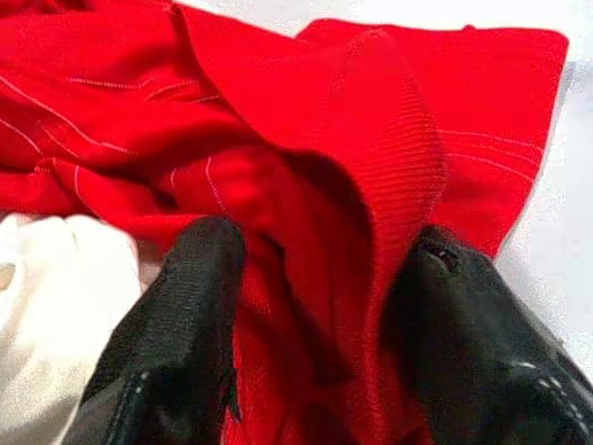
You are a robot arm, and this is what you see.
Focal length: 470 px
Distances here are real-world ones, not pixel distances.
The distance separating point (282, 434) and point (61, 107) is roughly 12 centimetres.
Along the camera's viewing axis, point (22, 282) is 12 centimetres out.
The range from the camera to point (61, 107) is 14 centimetres.
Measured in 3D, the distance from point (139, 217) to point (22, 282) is 3 centimetres.
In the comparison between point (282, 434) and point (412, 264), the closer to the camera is point (412, 264).
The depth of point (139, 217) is 13 centimetres.
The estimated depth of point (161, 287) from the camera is 7 centimetres.
